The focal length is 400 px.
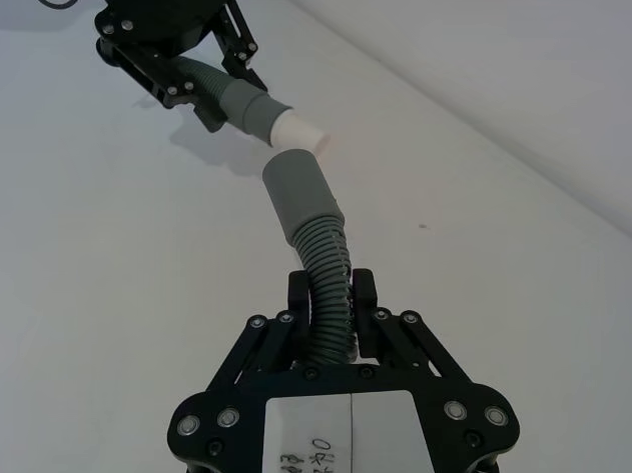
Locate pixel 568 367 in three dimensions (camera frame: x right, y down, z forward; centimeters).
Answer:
(14.6, 7.6, 22.6)

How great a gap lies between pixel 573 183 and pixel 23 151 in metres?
0.459

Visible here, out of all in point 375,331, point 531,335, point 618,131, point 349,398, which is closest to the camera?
point 349,398

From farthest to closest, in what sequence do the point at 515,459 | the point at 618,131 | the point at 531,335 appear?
1. the point at 618,131
2. the point at 531,335
3. the point at 515,459

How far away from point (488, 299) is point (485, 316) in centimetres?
1.3

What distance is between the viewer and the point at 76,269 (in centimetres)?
24.3

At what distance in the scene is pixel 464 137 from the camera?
0.359 metres

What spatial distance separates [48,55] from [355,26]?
0.334m

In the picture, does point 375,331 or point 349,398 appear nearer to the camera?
point 349,398

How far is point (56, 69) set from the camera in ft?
1.237

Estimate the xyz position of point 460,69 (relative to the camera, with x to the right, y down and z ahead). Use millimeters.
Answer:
(143, -166, 388)

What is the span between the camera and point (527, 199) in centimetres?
31.1

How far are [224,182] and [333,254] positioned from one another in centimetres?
16.3

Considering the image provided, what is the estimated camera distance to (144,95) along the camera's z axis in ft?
1.181

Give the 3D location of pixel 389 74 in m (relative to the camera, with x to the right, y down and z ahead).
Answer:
(0.079, -0.175, 0.421)

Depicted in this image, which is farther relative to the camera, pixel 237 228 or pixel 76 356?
pixel 237 228

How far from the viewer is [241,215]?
28.0 cm

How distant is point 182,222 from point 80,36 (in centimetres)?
29.7

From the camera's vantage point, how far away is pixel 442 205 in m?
0.299

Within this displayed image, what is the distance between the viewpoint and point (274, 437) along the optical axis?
95mm

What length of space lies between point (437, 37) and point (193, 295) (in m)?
0.343

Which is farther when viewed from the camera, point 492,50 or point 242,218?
point 492,50

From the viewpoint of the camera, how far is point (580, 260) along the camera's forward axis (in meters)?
0.276
